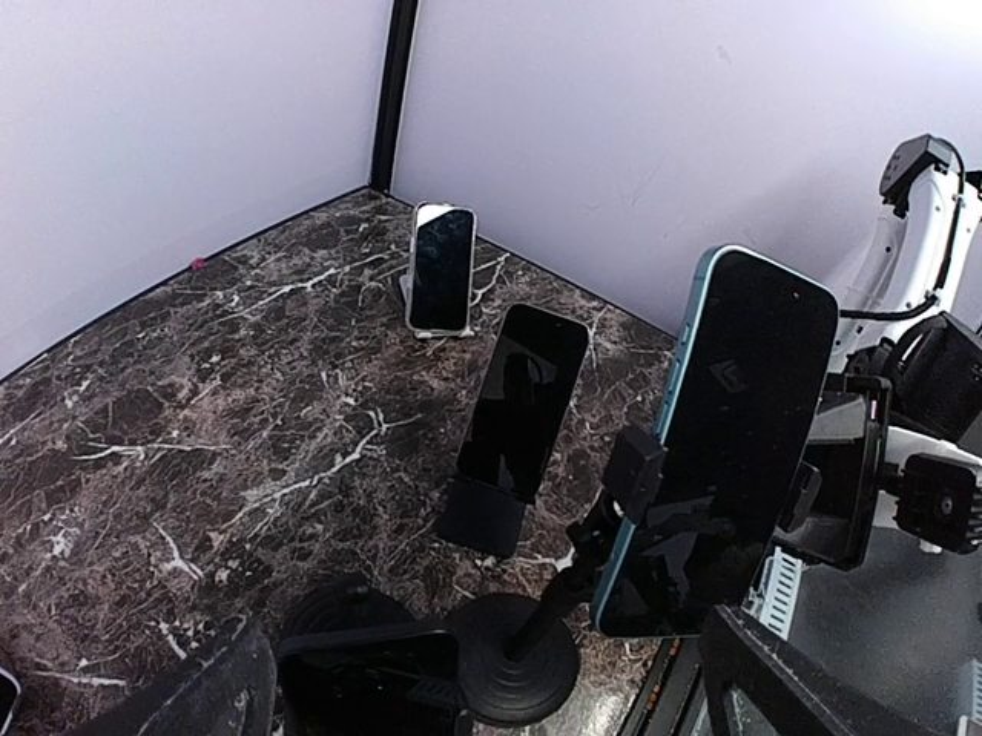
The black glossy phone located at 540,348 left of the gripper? no
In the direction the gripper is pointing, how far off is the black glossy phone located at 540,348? ~317 mm
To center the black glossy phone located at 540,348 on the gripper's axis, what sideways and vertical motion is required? 44 mm right, then 64 mm down
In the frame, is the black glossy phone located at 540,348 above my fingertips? yes
